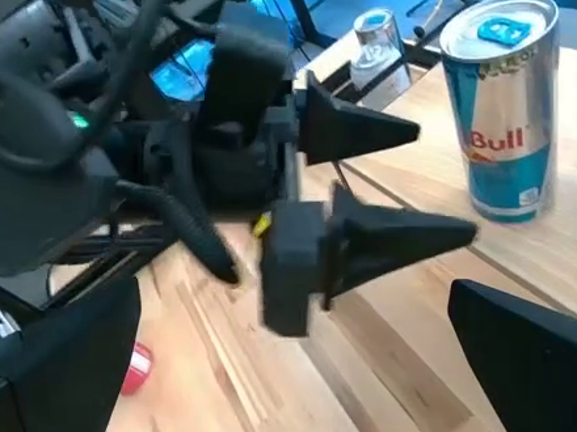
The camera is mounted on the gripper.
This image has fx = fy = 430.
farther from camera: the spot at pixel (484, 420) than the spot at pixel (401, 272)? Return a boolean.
False
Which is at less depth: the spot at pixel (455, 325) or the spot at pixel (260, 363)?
Should be the spot at pixel (455, 325).
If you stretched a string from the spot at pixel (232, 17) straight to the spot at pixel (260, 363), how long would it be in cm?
Close to 38.9 centimetres.
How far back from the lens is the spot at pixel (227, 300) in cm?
Maybe 55.7 centimetres.
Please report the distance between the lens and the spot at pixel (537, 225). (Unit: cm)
Looks like 28.8 centimetres.
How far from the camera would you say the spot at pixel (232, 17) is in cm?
Maybe 18.4 centimetres.
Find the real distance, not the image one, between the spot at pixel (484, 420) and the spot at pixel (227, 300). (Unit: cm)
Somewhere around 31.9 centimetres.
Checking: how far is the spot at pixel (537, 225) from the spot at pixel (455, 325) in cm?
I get 21.9 centimetres.
